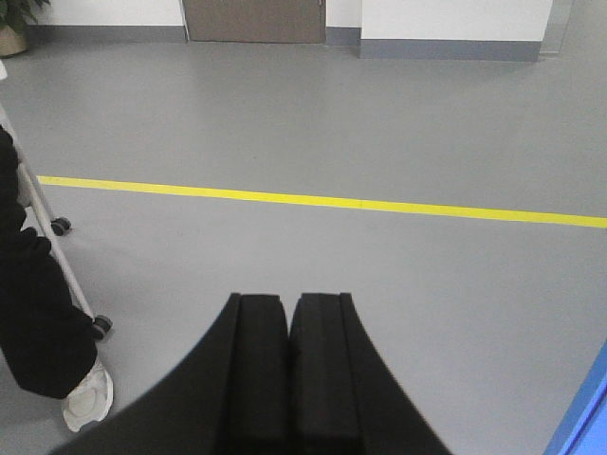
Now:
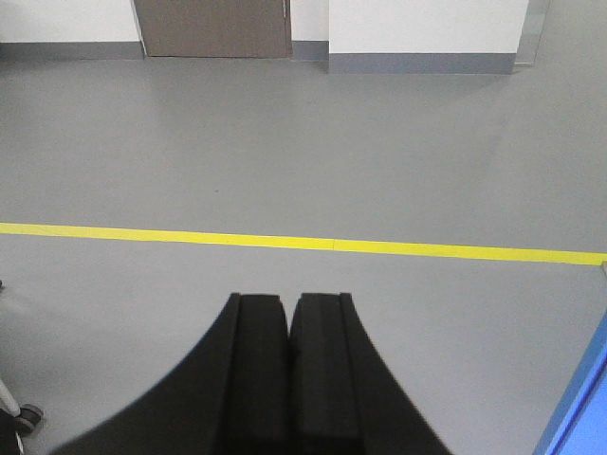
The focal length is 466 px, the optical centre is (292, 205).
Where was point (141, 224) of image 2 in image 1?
[188, 182]
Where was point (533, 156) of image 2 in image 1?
[551, 135]
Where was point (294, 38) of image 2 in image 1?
[328, 25]
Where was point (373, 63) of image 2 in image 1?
[402, 48]
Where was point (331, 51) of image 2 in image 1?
[363, 37]
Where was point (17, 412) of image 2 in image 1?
[92, 320]
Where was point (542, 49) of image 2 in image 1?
[569, 40]
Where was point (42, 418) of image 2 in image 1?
[111, 328]
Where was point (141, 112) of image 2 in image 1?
[185, 89]
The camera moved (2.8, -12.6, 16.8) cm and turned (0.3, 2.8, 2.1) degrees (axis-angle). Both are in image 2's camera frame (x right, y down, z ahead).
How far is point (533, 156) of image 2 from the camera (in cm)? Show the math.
Same point in image 1: (551, 135)
Lens distortion: small
Corrected for the turn = (551, 135) rotated by (-0.3, -2.8, -2.1) degrees = (519, 130)
Shift in y = 130 − 156 = -26 px
Pixels from centre = 130 − 205 = -75 px
Depth = (focal length × move down − pixels from centre × move ahead) ÷ shift = (466 × (-12.6) − (-75) × 16.8) ÷ (-26) = (-5871.6 − (-1260)) ÷ (-26) = -4611.6 ÷ (-26) = 177.4 cm
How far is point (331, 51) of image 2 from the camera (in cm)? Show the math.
Same point in image 1: (363, 37)
Lens distortion: small
Corrected for the turn = (363, 37) rotated by (-0.3, -2.8, -2.1) degrees = (334, 39)
Shift in y = 39 − 51 = -12 px
Pixels from centre = 39 − 205 = -166 px
Depth = (focal length × move down − pixels from centre × move ahead) ÷ shift = (466 × (-12.6) − (-166) × 16.8) ÷ (-12) = (-5871.6 − (-2788.8)) ÷ (-12) = -3082.8 ÷ (-12) = 256.9 cm
